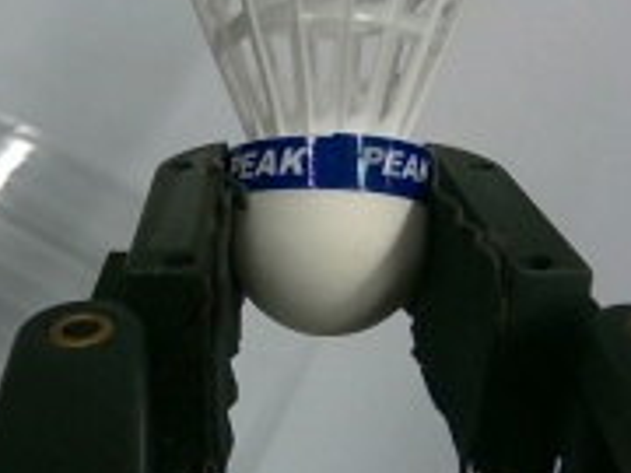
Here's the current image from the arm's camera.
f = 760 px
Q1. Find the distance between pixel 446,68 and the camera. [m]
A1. 0.326 m

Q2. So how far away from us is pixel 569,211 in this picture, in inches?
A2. 12.5 in

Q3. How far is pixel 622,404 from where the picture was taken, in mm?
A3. 66 mm

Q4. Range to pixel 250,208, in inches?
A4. 3.7 in

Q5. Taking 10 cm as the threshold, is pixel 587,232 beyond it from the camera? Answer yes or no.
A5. Yes

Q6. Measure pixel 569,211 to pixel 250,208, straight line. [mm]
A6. 248 mm

